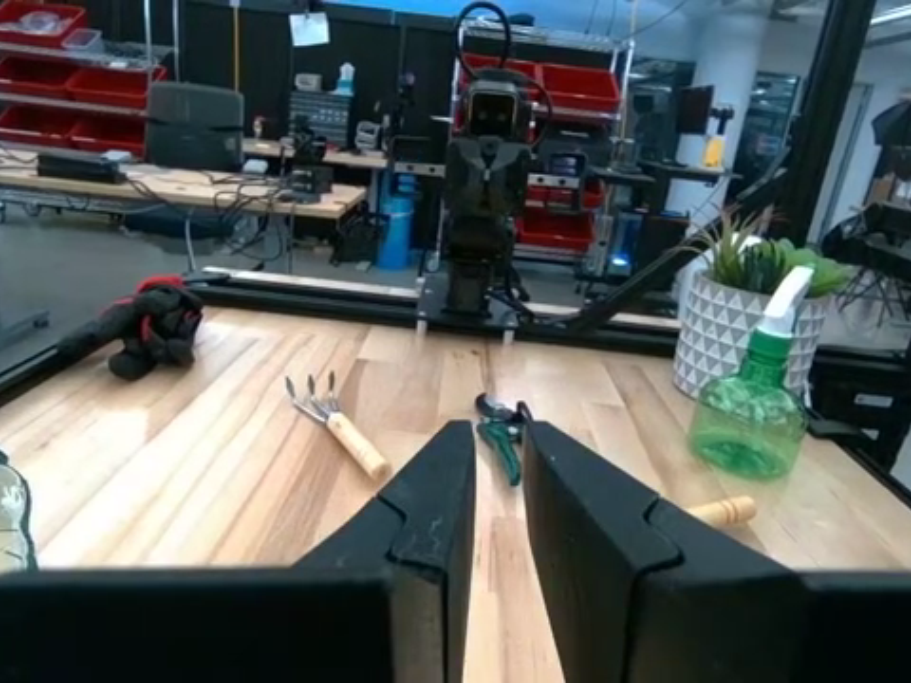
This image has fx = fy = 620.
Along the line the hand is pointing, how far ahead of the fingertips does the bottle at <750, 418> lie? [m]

0.340 m

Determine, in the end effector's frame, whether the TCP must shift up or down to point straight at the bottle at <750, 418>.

down

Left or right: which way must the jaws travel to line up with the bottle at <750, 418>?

right

